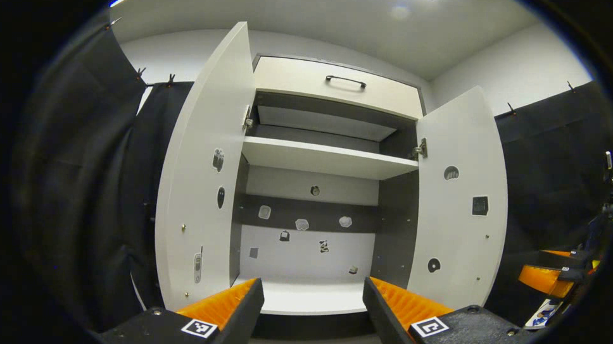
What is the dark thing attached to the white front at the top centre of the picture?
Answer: It is a dark handle.
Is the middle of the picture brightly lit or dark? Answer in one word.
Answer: Bright
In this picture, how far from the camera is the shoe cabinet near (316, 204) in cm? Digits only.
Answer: 72.5
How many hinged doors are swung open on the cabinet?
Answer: Two doors
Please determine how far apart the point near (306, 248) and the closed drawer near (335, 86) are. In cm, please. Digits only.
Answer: 61.7
